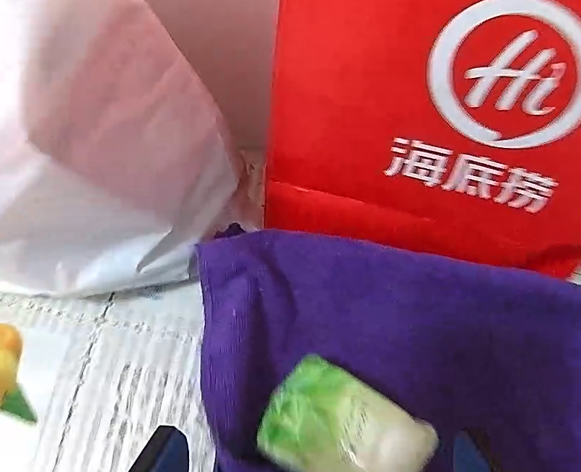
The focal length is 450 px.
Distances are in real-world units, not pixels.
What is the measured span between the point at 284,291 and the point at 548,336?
0.185 m

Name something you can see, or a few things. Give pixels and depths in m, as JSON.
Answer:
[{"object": "white plastic bag", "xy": [3, 105], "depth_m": 0.124}, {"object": "purple towel", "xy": [443, 351], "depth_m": 0.249}, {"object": "red paper bag", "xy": [473, 55], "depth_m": 0.179}, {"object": "pale green tissue pack", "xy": [346, 444], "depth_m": 0.182}]

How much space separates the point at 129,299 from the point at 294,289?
0.101m

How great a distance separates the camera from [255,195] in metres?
0.296

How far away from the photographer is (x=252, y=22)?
0.288m

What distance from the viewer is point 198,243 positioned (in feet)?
0.758

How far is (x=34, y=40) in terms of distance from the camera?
11.6 centimetres

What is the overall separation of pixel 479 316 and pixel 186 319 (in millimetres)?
182

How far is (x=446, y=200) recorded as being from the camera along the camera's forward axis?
0.244 m

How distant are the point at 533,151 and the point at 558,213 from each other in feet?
0.171

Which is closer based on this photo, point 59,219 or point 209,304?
point 59,219

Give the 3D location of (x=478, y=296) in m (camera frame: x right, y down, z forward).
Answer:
(0.117, 0.035, 0.258)

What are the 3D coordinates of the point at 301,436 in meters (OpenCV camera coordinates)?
(0.004, 0.090, 0.185)

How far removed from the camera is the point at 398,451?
17.9cm

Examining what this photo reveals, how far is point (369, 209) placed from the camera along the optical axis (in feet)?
0.855

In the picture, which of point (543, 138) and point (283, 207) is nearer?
point (543, 138)

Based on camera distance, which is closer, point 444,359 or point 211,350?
point 211,350

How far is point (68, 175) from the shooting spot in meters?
0.160
